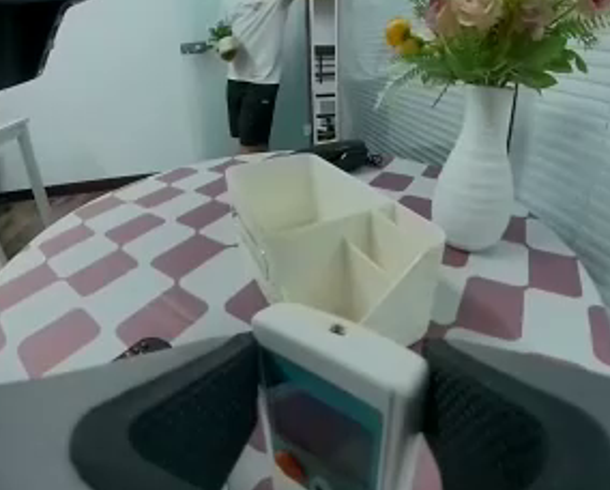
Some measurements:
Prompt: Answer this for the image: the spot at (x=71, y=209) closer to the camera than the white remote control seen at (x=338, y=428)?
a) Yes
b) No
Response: b

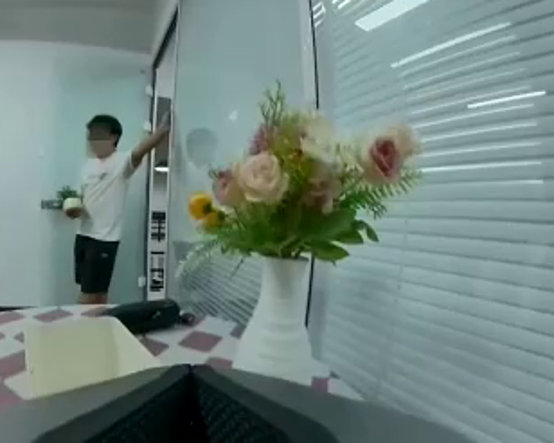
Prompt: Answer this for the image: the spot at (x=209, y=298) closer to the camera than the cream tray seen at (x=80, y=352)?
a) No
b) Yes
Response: a

